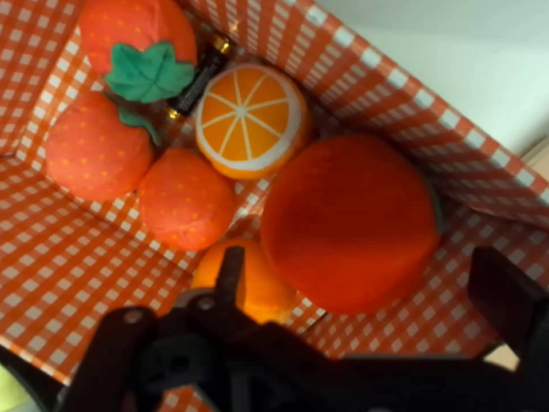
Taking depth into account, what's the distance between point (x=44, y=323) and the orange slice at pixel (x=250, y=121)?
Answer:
0.130 meters or so.
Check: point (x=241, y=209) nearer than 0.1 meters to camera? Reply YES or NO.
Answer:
NO
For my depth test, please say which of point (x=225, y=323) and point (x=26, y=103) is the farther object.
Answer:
The more distant is point (x=26, y=103).
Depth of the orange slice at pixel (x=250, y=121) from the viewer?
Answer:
0.190 meters, roughly.
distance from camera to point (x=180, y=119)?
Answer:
It's about 0.226 meters away.
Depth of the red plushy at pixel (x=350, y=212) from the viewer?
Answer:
The red plushy at pixel (x=350, y=212) sits about 0.168 meters away.
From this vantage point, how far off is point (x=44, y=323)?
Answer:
Looks like 0.189 meters.
